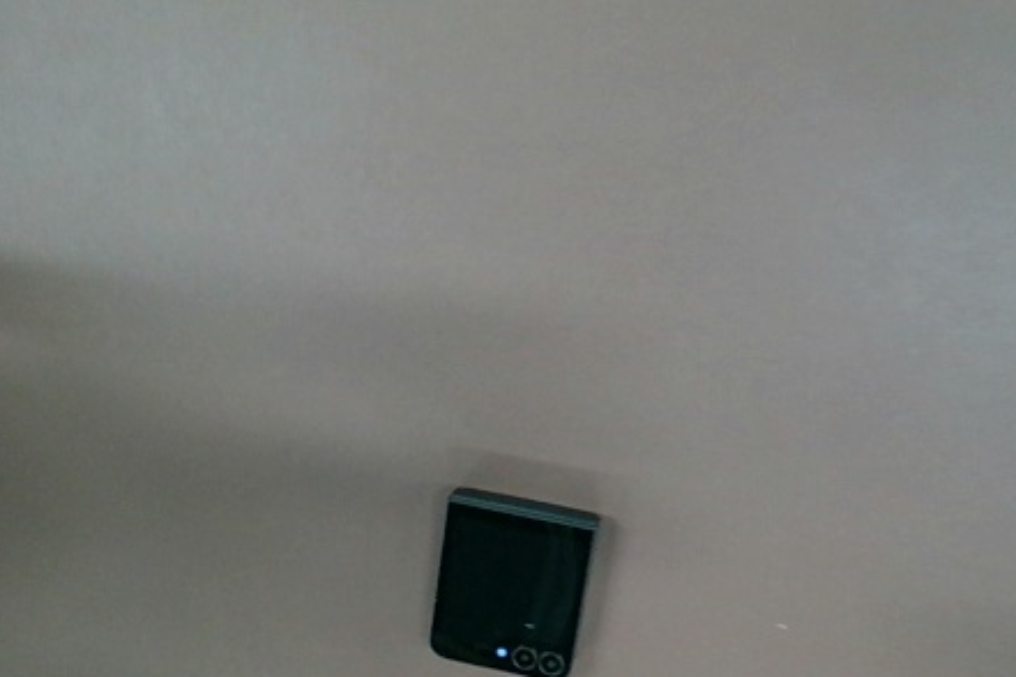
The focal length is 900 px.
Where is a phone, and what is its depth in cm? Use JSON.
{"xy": [512, 583], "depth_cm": 42.4}
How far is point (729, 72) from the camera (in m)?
0.386
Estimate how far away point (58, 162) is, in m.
0.424
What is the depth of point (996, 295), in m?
0.392
